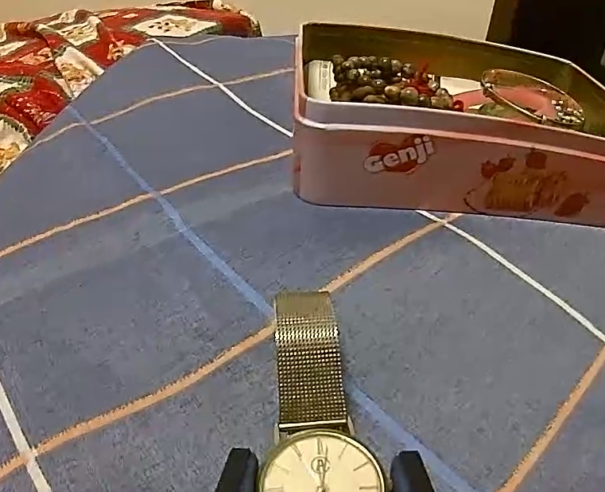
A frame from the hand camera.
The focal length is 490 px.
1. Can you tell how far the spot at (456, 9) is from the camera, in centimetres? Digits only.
124.4
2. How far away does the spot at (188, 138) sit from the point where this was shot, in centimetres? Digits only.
24.7
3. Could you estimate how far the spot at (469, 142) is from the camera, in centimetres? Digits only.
19.3
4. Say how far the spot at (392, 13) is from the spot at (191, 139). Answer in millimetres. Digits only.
1253
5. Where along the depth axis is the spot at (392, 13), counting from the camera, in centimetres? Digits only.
128.8
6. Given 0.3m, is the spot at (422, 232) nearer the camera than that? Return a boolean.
true
